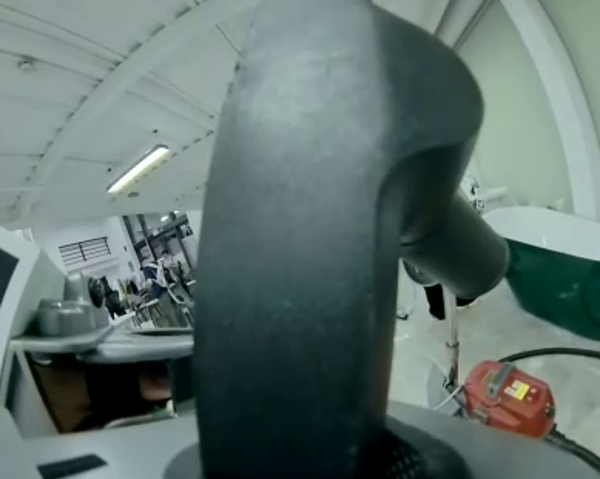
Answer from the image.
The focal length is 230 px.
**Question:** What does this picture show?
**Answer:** It shows the inside of a bright workspace seen through a wide-angle lens, with a big dark grey part in front and a red machine and a green tub-like object off to the right.

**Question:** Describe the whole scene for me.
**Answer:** A thick dark grey curved part fills the middle of this distorted, wide-angle view of an indoor space with a white ceiling and a lit ceiling light. On the left are pale surfaces and a cluttered background area, while on the right a red machine with a black hose sits near a dark green, white-rimmed tub-like object.

**Question:** Camera-to-red vacuum at 508,399 range?
**Answer:** 0.39 meters

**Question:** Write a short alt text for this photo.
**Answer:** A large dark grey curved piece of equipment blocks the middle of a wide-angle view of a white indoor workspace.

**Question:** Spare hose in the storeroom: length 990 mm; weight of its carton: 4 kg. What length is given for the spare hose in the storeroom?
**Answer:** The spare hose is listed as 990 mm long.

